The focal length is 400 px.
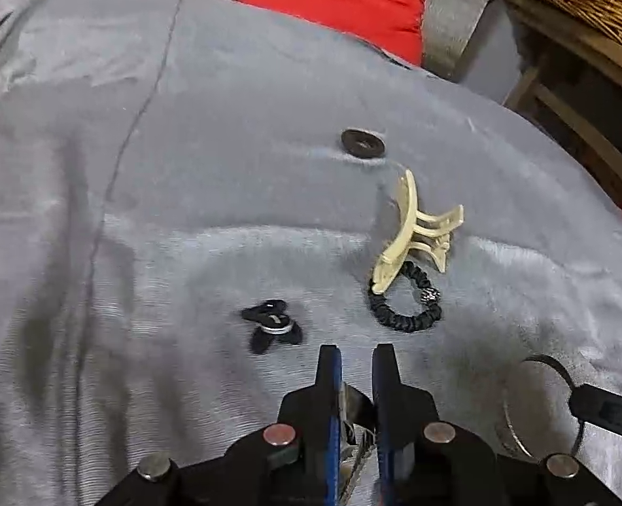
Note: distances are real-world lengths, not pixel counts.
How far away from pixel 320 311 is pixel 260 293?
3.9 cm

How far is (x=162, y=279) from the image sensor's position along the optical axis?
0.24 meters

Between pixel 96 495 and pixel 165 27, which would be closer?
pixel 96 495

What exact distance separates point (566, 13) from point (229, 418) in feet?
3.04

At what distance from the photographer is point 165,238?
0.26 m

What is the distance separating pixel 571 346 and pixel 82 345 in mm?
349

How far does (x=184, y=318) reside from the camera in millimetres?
227

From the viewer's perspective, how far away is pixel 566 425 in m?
0.22

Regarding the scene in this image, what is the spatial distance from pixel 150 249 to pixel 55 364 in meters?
0.10

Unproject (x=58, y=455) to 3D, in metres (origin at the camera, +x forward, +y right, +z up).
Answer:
(0.144, -0.121, -0.093)

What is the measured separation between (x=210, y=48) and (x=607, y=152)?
2.955 feet

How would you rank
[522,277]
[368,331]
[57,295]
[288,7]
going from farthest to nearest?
[288,7], [522,277], [368,331], [57,295]

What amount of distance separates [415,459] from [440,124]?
19.94 inches

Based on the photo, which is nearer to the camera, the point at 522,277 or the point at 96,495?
the point at 96,495

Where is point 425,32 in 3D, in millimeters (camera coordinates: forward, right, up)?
(888, 280, 566)

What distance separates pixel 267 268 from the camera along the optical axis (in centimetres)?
26.4

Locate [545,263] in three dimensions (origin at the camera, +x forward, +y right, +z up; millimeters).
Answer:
(342, 225, -10)

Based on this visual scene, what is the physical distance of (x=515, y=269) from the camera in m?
0.32

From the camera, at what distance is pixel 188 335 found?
8.64 inches

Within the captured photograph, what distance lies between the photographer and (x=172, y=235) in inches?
10.51

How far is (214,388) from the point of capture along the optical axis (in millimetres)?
200

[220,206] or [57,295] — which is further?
[220,206]

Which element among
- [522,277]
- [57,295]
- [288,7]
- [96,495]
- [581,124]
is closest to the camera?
[96,495]
